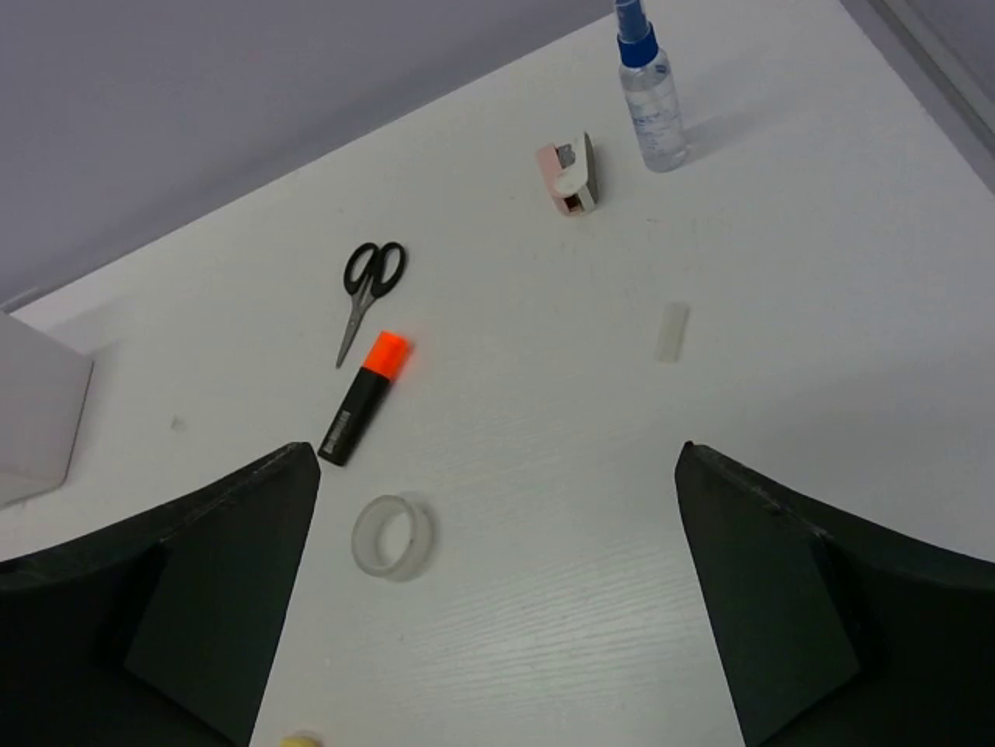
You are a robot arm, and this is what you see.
Were the scissors dragged directly toward the gripper, would it drift left or right in this view? Answer in JSON.
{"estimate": "right"}
Going to the scissors and then back again, does the gripper move leftward first, in the camera's view? Answer in JSON.
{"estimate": "yes"}
